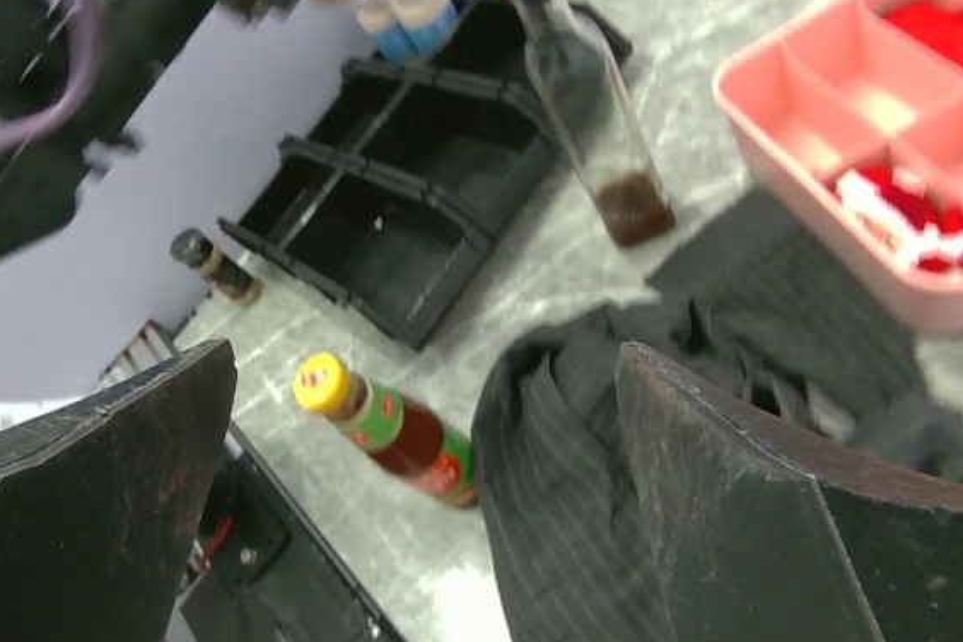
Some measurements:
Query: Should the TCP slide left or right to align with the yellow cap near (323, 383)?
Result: Left
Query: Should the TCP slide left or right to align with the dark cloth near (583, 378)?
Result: Right
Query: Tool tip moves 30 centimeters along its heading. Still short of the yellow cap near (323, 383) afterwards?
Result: No
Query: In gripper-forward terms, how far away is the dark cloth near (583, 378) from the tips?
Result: 15.4 centimeters
